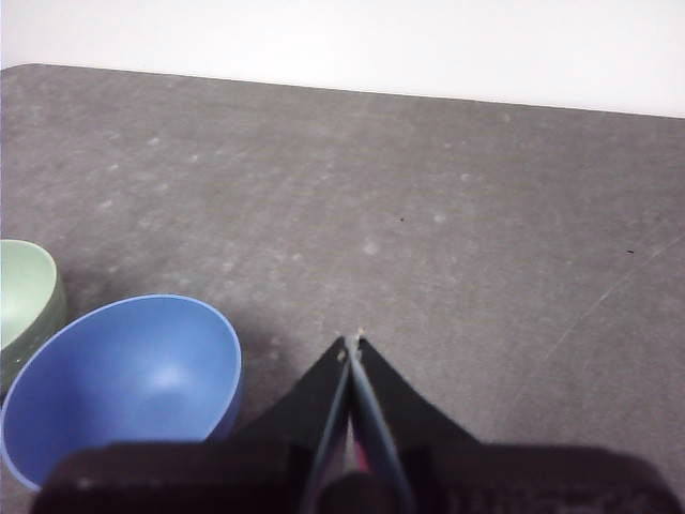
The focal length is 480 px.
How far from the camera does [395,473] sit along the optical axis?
76 millimetres

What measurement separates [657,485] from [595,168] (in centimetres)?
60.4

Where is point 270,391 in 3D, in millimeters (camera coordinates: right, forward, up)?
(-65, 387, -109)

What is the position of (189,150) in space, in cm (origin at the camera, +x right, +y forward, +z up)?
(-21.9, 65.7, 14.3)

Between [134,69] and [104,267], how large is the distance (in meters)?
0.516

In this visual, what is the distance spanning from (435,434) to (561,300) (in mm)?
398

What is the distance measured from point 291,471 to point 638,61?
752mm

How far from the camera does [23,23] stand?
33.64 inches

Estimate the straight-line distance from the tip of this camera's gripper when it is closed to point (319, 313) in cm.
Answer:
31.1

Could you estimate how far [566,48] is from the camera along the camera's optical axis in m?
0.653

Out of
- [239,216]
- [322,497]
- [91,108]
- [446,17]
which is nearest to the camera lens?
[322,497]

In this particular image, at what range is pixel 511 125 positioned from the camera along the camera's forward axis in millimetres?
666

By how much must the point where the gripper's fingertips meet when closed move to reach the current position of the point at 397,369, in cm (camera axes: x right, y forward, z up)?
(3.8, 26.1, -6.8)

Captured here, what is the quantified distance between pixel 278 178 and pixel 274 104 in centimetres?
20.1

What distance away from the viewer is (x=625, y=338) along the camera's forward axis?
15.93 inches

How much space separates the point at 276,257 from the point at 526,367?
0.259m

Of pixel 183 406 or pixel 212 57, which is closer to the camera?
pixel 183 406

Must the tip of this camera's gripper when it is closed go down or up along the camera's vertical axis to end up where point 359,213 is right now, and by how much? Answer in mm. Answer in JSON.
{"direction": "up", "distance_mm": 73}

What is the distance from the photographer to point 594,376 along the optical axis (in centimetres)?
38.1

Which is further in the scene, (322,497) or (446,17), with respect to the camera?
(446,17)

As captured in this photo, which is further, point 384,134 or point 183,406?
point 384,134

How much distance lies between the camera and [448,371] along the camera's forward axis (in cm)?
39.1

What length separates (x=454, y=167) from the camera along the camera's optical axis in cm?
60.0

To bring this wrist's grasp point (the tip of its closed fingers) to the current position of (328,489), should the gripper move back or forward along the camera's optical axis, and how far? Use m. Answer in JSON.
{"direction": "back", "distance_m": 0.042}

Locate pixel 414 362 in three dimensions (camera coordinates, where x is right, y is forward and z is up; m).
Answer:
(0.053, 0.399, -0.089)

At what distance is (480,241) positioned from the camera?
19.70 inches

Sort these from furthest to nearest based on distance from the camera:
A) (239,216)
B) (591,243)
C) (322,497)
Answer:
(239,216) → (591,243) → (322,497)
